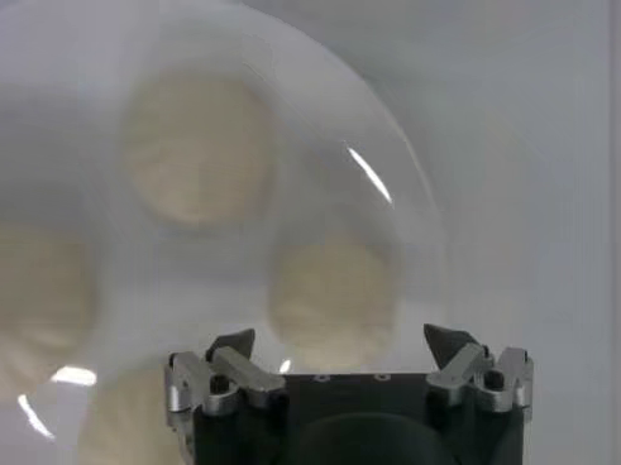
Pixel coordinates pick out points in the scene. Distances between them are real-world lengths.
| point (39, 97) / point (577, 427) distance | 0.42 metres |
| viewer distance to point (343, 257) | 0.25 metres |
| point (577, 427) camera depth | 0.32 metres |
| point (273, 142) → point (560, 182) length | 0.22 metres |
| camera-to-point (581, 37) distance | 0.31 metres |
| camera depth of point (560, 182) | 0.31 metres |
| further back: point (273, 142) or point (401, 402) | Point (273, 142) |
| range to point (39, 97) | 0.21 metres |
